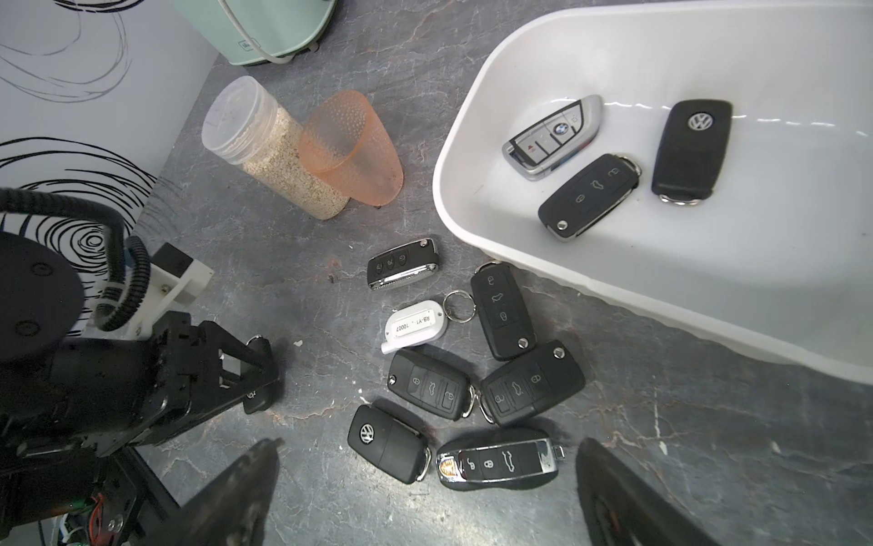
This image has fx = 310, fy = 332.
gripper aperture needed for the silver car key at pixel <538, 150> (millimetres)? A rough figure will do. Roughly 38 millimetres.
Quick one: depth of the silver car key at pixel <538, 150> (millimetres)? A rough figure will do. Roughly 239 millimetres.
